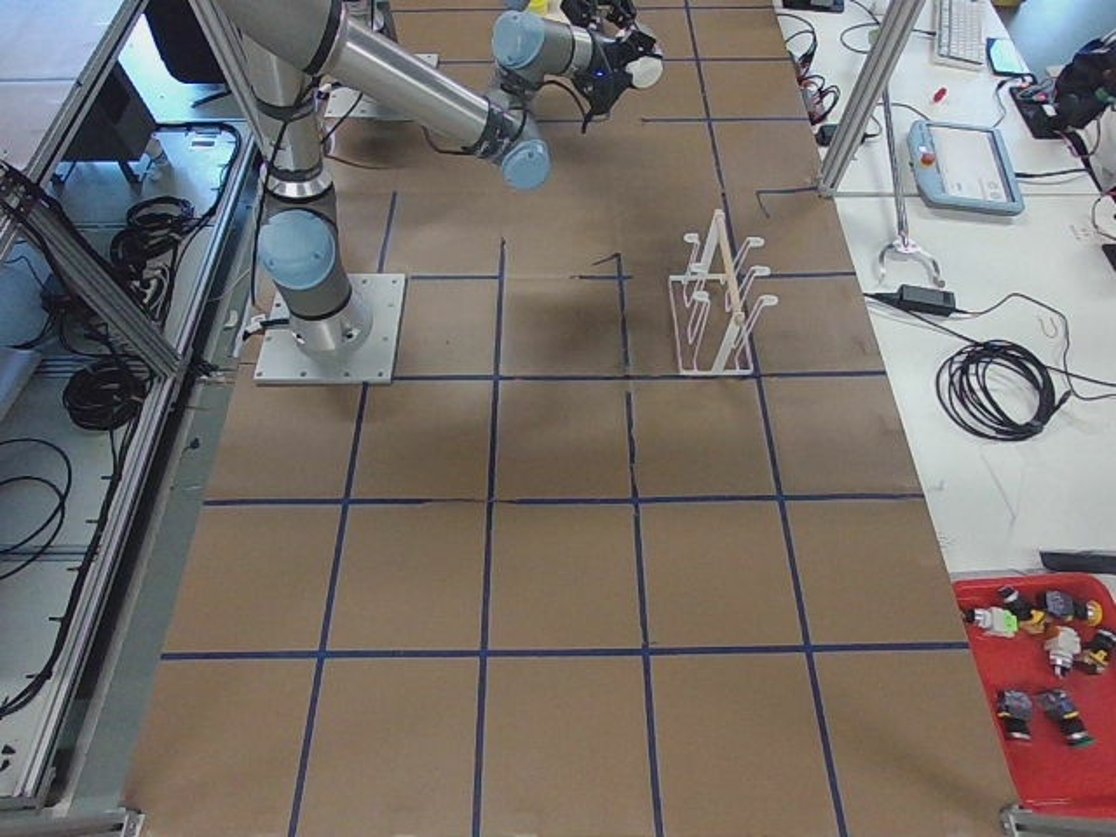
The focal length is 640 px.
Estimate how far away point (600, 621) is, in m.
0.964
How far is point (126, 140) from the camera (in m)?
2.236
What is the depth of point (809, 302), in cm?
125.9
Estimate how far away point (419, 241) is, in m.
1.346
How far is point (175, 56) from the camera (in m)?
2.771
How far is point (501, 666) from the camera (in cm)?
93.5
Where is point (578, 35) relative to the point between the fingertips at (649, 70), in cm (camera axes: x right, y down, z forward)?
-13.5, 3.3, -16.6
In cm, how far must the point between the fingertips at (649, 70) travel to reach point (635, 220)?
29.8
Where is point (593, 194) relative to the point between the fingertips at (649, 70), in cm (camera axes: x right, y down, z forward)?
-8.7, 14.0, 25.2
